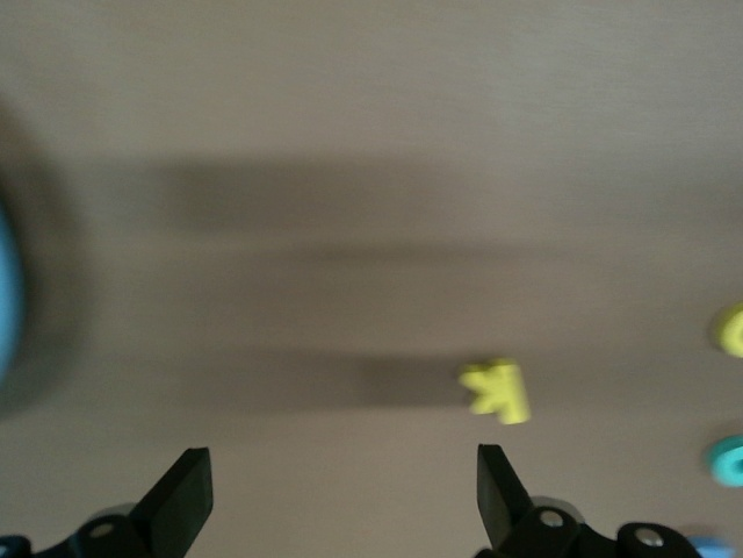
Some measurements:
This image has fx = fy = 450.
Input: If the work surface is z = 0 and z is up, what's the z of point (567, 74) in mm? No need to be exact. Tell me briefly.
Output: Point (567, 74) is 0 mm above the work surface.
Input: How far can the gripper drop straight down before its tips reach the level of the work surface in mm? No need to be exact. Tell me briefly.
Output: The fingertips are 58 mm off the work surface.
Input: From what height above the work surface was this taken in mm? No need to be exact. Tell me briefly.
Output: The camera is 193 mm above the work surface.
